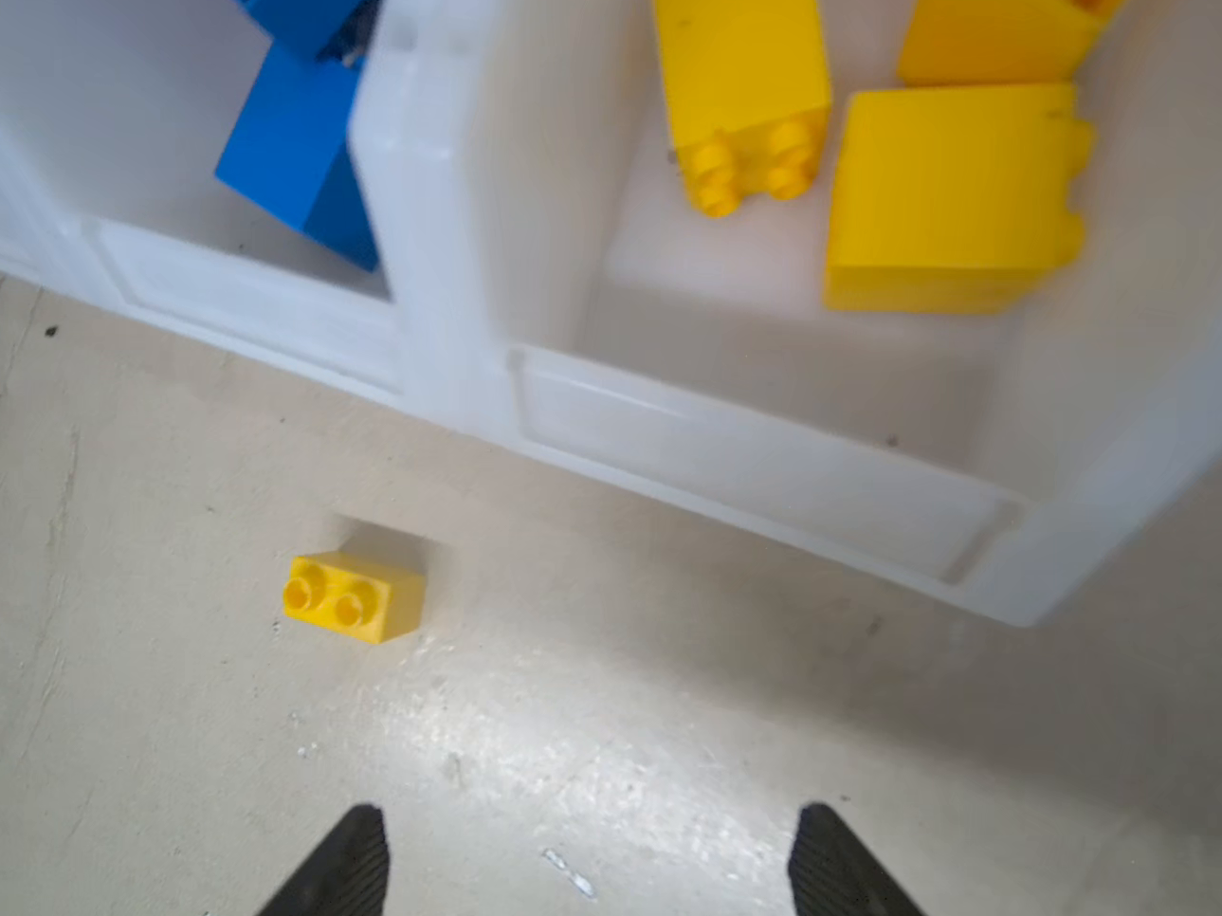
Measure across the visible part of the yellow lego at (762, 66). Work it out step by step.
True size ≈ 3.2 cm
Endpoints: (663, 81), (826, 57)
Size in pixels = √((826 − 663)² + (81 − 57)²) = 165 px
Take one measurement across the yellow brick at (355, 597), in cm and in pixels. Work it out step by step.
True size ≈ 3.6 cm
Endpoints: (289, 580), (420, 615)
Size in pixels = √((420 − 289)² + (615 − 580)²) = 136 px
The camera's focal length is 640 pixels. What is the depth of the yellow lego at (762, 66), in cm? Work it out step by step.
Distance = focal length × true size / size in pixels = 640 × 3.2 / 165 = 12.4 cm
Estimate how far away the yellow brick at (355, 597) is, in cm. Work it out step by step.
Distance = focal length × true size / size in pixels = 640 × 3.6 / 136 = 16.9 cm
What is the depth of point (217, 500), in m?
0.210
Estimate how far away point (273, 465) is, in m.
0.205
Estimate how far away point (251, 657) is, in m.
0.205
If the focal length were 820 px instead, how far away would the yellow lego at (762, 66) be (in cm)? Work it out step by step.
Distance = focal length × true size / size in pixels = 820 × 3.2 / 165 = 15.9 cm
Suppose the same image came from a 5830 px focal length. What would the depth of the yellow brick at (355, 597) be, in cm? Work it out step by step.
Distance = focal length × true size / size in pixels = 5830 × 3.6 / 136 = 154.3 cm
